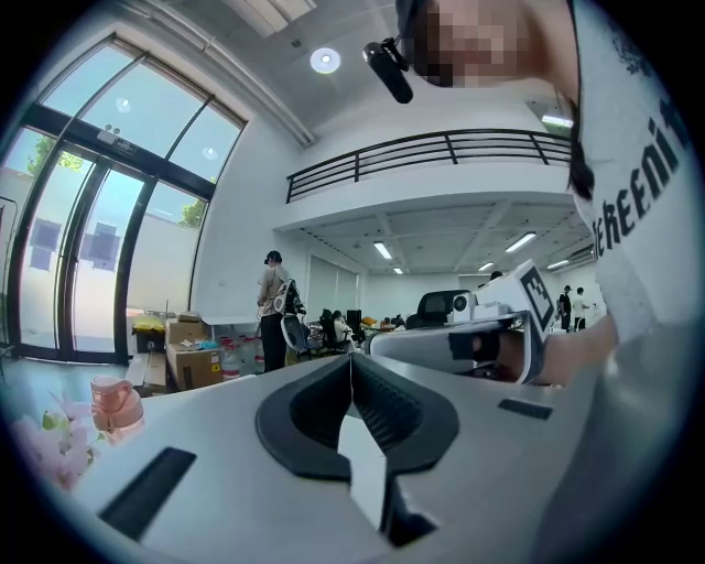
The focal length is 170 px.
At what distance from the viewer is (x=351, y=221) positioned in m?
2.987

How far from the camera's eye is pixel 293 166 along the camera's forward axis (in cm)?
314.5

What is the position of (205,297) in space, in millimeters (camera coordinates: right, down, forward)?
(-1918, 272, 1769)

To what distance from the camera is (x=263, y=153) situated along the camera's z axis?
2.480 meters

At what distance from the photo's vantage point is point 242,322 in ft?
5.639

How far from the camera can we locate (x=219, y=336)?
1659 millimetres

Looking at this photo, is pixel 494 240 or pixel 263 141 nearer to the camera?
pixel 263 141

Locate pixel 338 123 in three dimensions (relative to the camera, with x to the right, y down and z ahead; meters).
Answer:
(-0.260, -3.239, 2.755)

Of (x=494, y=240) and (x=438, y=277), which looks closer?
(x=494, y=240)

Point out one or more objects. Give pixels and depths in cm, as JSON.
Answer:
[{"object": "person", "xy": [271, 308], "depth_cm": 178.5}]

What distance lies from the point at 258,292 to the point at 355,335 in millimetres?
2848

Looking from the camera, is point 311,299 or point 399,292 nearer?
point 311,299

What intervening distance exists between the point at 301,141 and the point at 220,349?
13.977ft

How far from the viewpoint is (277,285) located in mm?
1804

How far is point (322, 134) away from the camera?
9.988 feet

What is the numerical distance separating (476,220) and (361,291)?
382.1 centimetres

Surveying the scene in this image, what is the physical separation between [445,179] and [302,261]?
2983 mm

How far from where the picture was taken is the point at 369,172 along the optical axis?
2.308 meters
